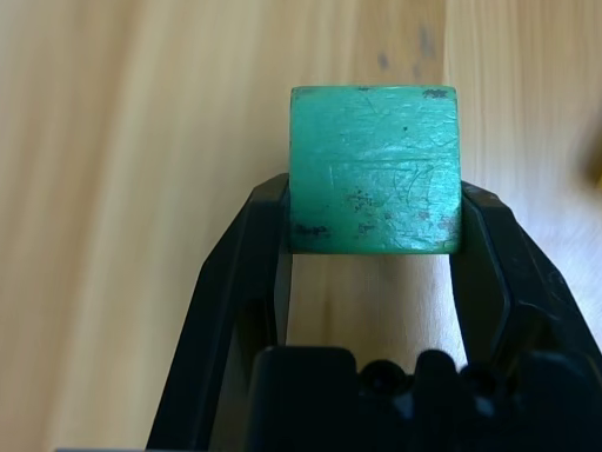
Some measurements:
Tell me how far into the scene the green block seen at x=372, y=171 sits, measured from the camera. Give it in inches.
4.1
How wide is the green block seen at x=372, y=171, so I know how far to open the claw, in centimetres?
3.9
